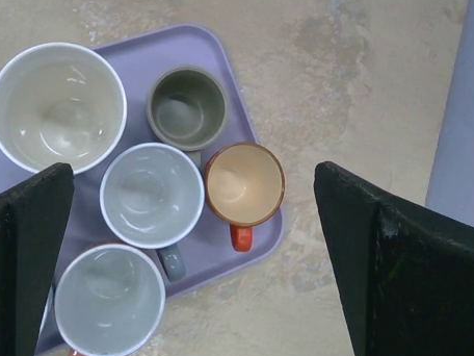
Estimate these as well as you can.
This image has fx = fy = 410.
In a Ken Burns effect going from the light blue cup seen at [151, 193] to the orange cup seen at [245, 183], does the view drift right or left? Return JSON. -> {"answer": "right"}
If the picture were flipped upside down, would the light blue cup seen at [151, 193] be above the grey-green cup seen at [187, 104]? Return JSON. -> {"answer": "yes"}
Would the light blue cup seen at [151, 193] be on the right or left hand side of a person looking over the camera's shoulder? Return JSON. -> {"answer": "left"}
